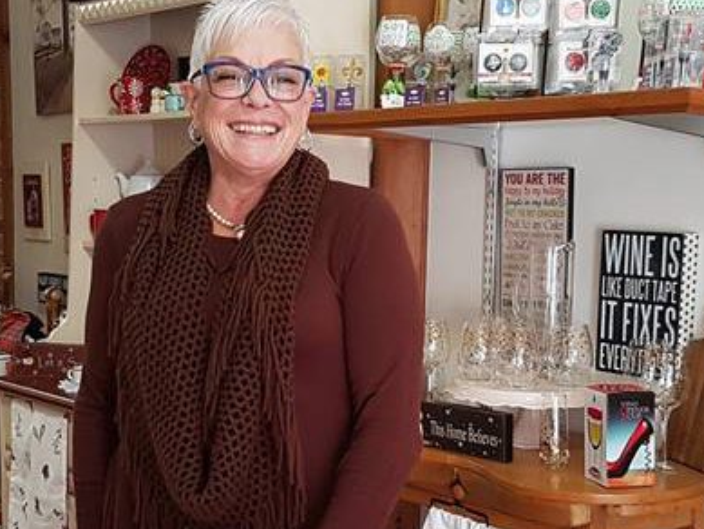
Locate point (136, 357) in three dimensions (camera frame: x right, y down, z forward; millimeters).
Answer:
(-315, 136, 1917)

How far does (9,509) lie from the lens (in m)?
4.11

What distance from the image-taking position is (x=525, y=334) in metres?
3.01

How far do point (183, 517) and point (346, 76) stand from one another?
182 cm

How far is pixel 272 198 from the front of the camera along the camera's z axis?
1892mm

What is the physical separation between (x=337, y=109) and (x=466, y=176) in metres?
0.37

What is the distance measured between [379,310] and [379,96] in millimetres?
1829

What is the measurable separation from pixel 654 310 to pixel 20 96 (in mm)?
3194

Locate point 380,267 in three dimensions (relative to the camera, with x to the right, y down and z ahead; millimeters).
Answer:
(40, 4, 1872)

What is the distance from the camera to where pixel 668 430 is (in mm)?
2883

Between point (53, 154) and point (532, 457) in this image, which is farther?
point (53, 154)

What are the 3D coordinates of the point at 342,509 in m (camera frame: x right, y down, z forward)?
(-0.01, 0.34, 1.80)

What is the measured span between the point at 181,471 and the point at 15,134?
12.4 ft

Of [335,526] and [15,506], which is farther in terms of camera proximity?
[15,506]

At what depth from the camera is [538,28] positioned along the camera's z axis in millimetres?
2869

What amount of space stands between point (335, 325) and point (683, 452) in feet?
4.08

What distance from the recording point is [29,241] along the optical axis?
210 inches

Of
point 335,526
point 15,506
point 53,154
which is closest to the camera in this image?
point 335,526

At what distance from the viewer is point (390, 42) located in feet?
10.6

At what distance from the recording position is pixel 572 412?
121 inches

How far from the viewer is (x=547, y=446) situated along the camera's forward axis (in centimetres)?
283

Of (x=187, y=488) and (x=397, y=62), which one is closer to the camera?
(x=187, y=488)

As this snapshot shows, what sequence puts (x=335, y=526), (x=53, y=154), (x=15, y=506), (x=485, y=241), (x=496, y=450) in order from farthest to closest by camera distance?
(x=53, y=154) > (x=15, y=506) > (x=485, y=241) > (x=496, y=450) > (x=335, y=526)
